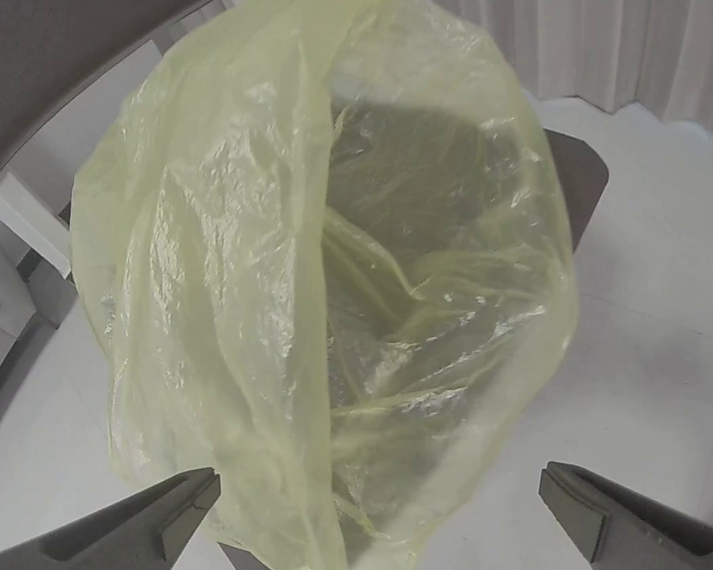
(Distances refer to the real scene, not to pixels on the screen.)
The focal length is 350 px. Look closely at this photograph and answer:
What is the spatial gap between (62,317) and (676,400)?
1882 mm

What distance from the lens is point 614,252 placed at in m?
0.65

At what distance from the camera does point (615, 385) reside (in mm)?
514

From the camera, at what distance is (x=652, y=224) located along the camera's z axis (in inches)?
25.89

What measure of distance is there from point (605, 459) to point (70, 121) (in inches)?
98.97

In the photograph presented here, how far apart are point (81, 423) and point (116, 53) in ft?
3.37

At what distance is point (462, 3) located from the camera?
91.5 cm

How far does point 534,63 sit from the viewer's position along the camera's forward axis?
3.073 ft

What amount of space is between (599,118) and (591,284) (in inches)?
25.95

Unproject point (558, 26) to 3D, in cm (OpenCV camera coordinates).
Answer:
(58.0, -76.6, 80.1)

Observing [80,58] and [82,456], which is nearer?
[80,58]

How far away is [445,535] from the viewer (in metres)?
0.47

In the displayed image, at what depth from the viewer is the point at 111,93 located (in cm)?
161.9

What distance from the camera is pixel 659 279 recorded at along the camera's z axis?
1.918 ft

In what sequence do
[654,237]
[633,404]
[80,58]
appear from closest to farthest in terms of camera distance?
[80,58] < [633,404] < [654,237]

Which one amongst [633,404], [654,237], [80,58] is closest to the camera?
[80,58]

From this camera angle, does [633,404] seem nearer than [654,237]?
Yes

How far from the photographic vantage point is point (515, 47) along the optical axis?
96.2 cm

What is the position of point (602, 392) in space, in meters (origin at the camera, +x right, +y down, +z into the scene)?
(0.428, 0.185, 0.516)

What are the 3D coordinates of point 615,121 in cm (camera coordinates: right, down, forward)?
(79.6, -51.7, 88.0)

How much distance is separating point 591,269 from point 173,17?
2.628ft

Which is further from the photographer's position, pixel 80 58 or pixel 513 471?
pixel 513 471

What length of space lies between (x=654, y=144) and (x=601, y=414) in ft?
2.72
